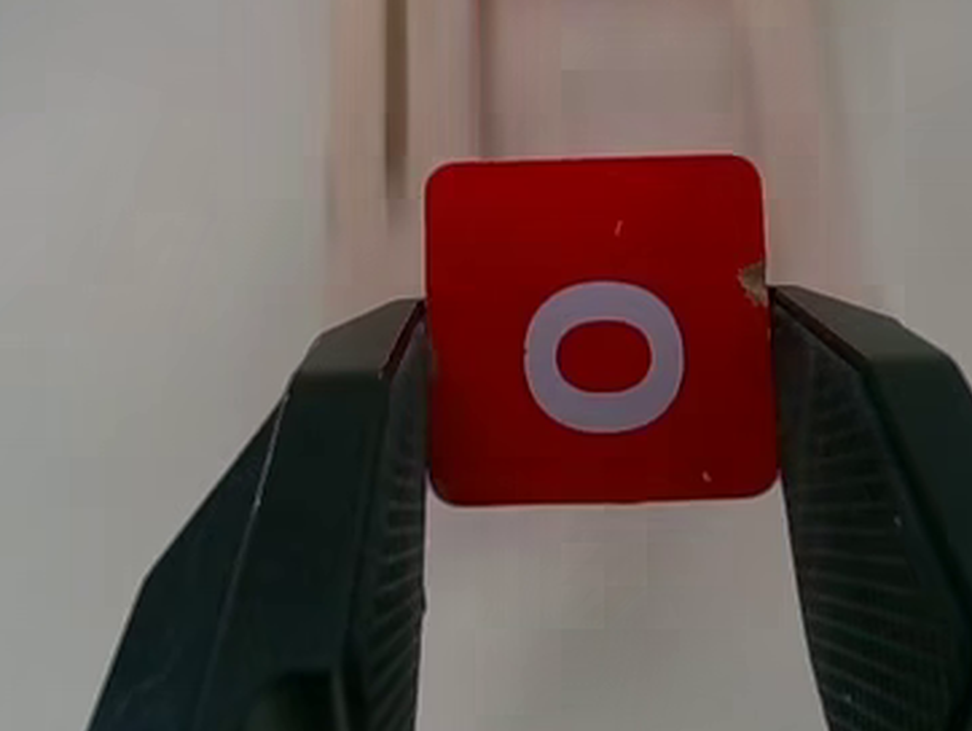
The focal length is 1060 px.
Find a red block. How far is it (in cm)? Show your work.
Position in the image: (594, 288)
Edges: (595, 159), (605, 500)
Span in pixels = √((605 − 595)² + (500 − 159)²) = 341 px
Real span ≈ 3.2 cm
Depth = focal length × real span / span in pixels = 1060 × 3.2 / 341 = 9.9 cm
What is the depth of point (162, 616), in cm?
6.3
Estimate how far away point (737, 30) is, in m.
0.15
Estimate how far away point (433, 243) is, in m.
0.10
